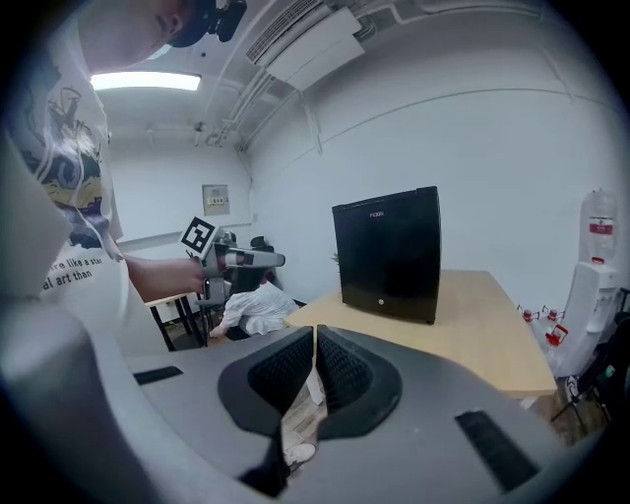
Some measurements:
- Do you think the surface at (418, 155) or the fridge seen at (389, 250) is closer to the camera?
- The nearer one is the fridge seen at (389, 250).
- camera to the surface at (336, 218) distance pls
- 640 mm, roughly.
- depth from camera for the surface at (447, 312)
- I'd say 491 mm.
- Depth reading at the surface at (272, 117)?
- It's 1866 mm away.
- Give me the range from the camera to the surface at (316, 253).
- 1848 mm from the camera.
- Calculate the distance from the surface at (418, 155) to the surface at (336, 218).
- Around 998 mm.
